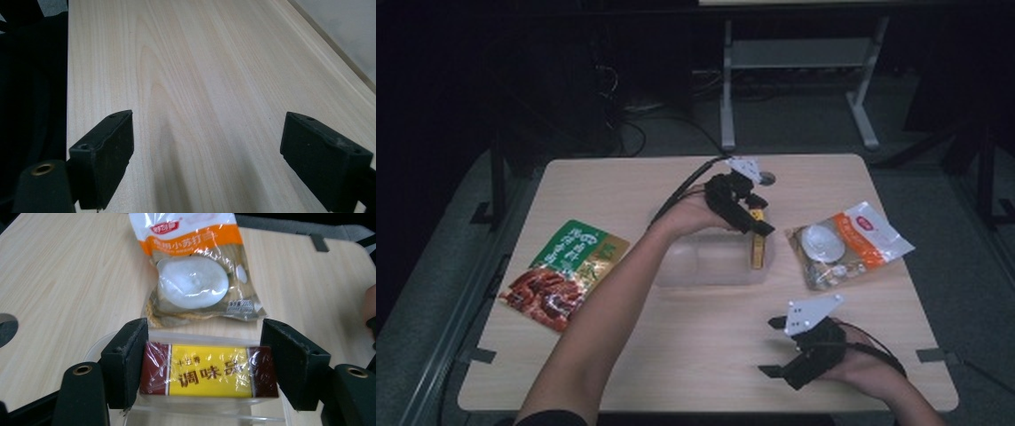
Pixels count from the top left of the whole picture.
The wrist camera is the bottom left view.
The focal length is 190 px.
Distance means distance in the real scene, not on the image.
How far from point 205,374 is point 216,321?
0.168 metres

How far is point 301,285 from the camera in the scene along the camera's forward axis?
0.933ft

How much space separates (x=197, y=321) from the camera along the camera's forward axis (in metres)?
0.240

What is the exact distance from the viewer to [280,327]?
0.090 m

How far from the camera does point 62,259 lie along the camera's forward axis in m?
0.278

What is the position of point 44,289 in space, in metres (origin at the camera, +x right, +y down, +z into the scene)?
(-0.188, -0.039, 0.250)

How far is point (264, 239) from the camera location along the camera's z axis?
0.336m

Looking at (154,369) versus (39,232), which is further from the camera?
(39,232)

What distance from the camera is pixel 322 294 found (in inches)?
11.03

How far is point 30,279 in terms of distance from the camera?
0.257m

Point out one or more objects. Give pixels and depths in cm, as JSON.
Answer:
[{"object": "yellow packet", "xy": [208, 372], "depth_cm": 8.0}]

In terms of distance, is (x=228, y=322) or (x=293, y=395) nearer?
(x=293, y=395)

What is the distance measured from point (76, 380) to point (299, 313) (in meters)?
0.274

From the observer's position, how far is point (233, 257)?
0.255 metres

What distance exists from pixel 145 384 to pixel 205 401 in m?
0.027

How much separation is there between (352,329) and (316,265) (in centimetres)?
11.6

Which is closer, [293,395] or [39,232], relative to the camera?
[293,395]

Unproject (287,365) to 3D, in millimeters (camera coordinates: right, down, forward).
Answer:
(41, 19, 80)
